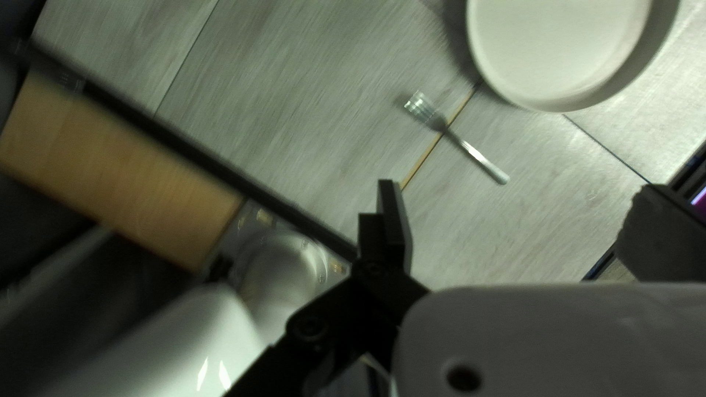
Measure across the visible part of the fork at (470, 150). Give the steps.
Actual size ≈ 17.5 cm
Opposite edges: (410, 97), (507, 182)
Apparent size = sqrt((507 - 410)^2 + (182 - 97)^2) = 129 px
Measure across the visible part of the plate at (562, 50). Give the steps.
Actual size ≈ 22.0 cm
Opposite edges: (473, 56), (653, 56)
Apparent size = 653 - 473 = 180 px
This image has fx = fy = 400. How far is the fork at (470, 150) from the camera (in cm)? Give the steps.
Depth = focal length * actual size / apparent size = 400 * 17.5 / 129 = 54.3 cm
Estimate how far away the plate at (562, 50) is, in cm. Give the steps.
Depth = focal length * actual size / apparent size = 400 * 22.0 / 180 = 48.9 cm
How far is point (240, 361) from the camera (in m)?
0.266
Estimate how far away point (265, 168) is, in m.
0.518
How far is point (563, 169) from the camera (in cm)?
53.8
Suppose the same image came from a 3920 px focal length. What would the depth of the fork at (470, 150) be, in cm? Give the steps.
Depth = focal length * actual size / apparent size = 3920 * 17.5 / 129 = 531.8 cm
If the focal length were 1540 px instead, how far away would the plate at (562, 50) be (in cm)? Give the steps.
Depth = focal length * actual size / apparent size = 1540 * 22.0 / 180 = 188.2 cm
